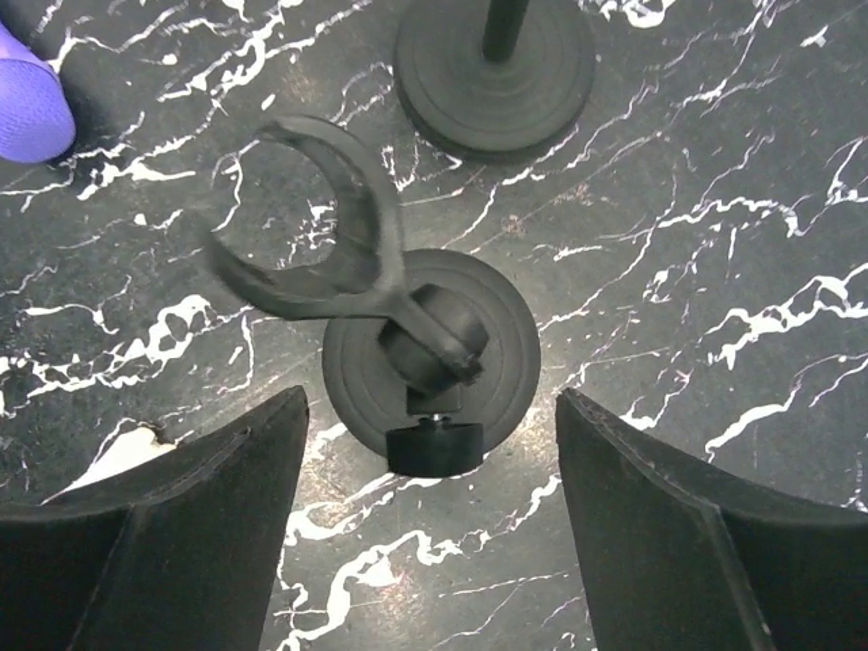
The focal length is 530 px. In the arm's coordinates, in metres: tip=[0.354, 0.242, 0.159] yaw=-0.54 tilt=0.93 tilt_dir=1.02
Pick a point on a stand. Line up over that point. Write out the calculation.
Stand: pixel (492, 73)
Spot straight below the gripper: (426, 384)
Gap right in the picture ≈ 0.034 m
Gap up in the picture ≈ 0.163 m
Picture right, in the arm's axes = (cos(yaw), sin(yaw)) = (cos(-0.54), sin(-0.54)) = (0.858, -0.514)
Picture up, in the arm's axes = (-sin(yaw), cos(yaw)) = (0.514, 0.858)
Move = gap right × picture right + gap up × picture up = 0.034 × (0.858, -0.514) + 0.163 × (0.514, 0.858) = (0.113, 0.122) m
Target = tip + move = (0.354, 0.242) + (0.113, 0.122) = (0.467, 0.364) m
Distance to move = √(0.113² + 0.122²) = 0.166 m
Lined up before moving (within 0.02 m)? 0.166 ≥ 0.02, so no
